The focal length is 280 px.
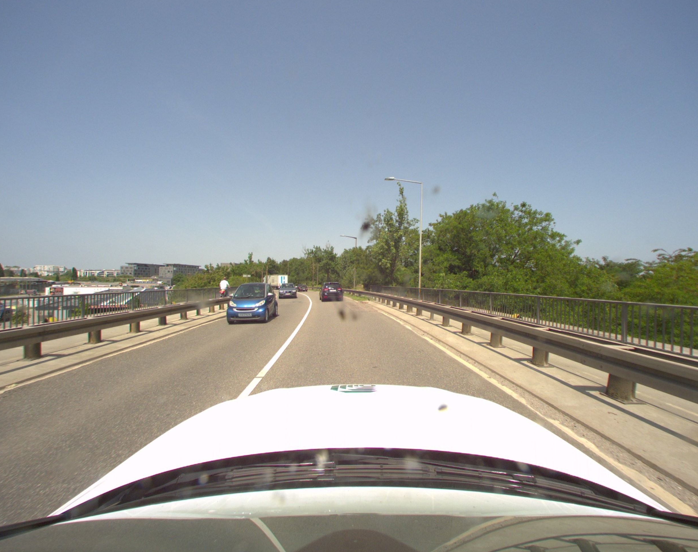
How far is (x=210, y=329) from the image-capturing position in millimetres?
9226

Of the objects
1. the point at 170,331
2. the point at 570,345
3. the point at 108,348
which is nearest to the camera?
the point at 570,345

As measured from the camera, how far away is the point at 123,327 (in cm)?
874

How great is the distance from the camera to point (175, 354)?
5.99 metres

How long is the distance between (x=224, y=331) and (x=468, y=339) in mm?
7143

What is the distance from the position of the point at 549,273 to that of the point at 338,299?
15649 mm

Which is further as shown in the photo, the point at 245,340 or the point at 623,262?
the point at 623,262

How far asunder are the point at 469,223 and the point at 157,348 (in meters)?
23.0

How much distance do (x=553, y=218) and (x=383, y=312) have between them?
1682 cm

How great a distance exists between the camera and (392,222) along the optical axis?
26.8 meters

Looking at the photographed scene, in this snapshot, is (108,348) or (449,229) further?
(449,229)

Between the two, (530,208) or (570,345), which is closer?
(570,345)

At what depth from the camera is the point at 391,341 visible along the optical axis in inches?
274

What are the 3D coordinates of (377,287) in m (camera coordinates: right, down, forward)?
(3.12, 1.30, 30.37)

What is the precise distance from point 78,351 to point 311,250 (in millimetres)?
42709

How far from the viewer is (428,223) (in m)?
32.4

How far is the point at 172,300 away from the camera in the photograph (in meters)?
14.9

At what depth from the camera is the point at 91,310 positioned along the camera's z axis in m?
9.68

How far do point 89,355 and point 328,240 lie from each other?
43.8 meters

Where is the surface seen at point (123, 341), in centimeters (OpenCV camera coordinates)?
(-569, 162, 697)

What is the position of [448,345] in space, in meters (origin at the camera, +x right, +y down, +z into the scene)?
(2.28, 1.57, 6.29)

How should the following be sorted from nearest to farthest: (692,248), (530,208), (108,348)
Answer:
(108,348) < (530,208) < (692,248)

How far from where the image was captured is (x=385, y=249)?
28.5 metres
